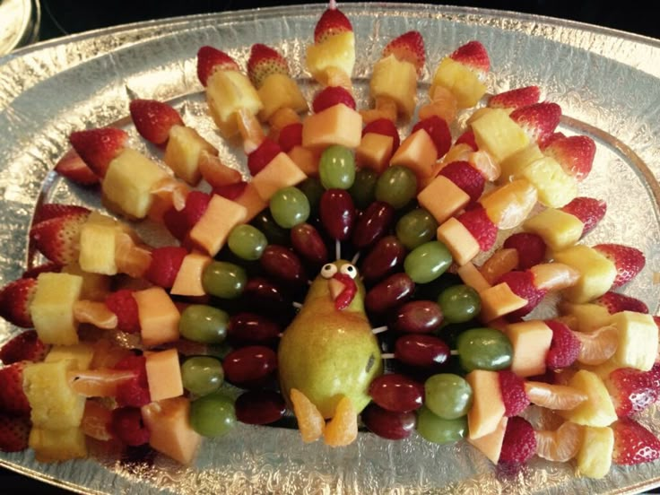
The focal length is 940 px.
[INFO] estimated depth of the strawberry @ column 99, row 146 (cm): 59.1
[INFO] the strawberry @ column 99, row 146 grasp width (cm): 3.3
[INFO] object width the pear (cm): 5.5
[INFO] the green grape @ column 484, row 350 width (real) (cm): 2.3
